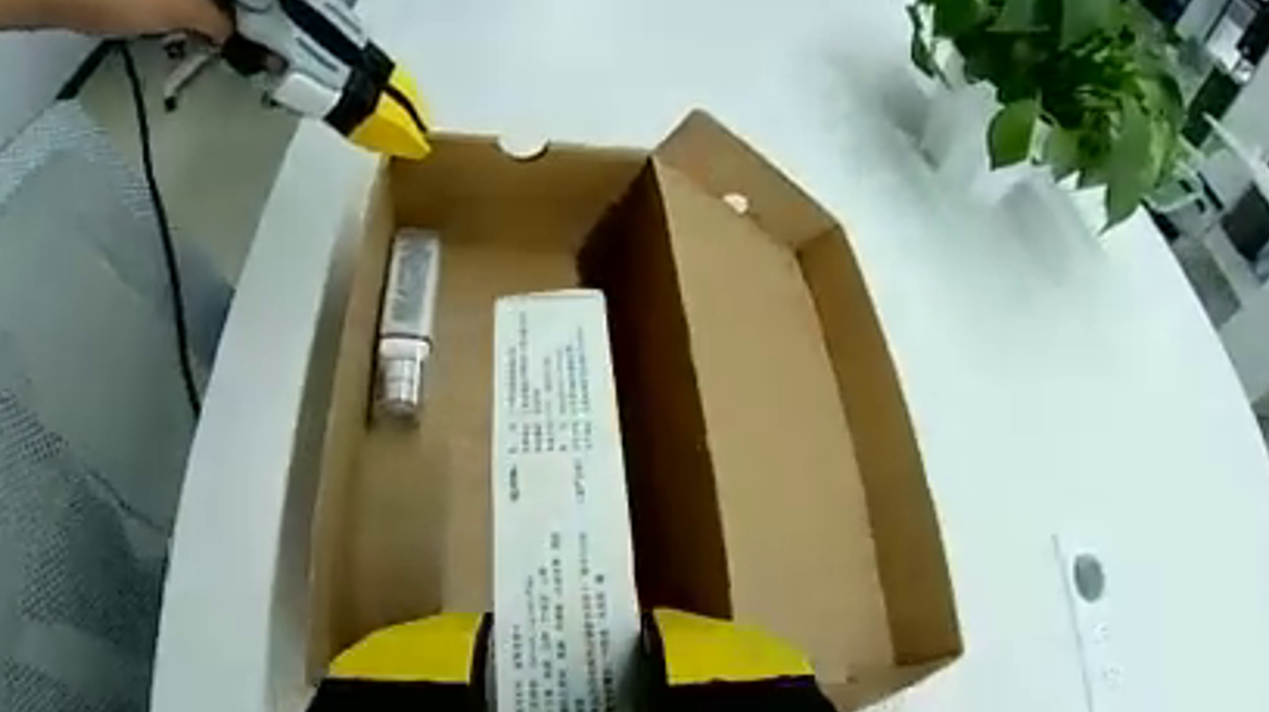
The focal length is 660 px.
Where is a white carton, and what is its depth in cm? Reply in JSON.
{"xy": [561, 554], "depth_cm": 11.9}
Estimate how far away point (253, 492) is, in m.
0.30
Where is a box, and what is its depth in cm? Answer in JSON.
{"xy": [785, 517], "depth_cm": 28.3}
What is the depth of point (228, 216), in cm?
139.7
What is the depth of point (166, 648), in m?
0.24
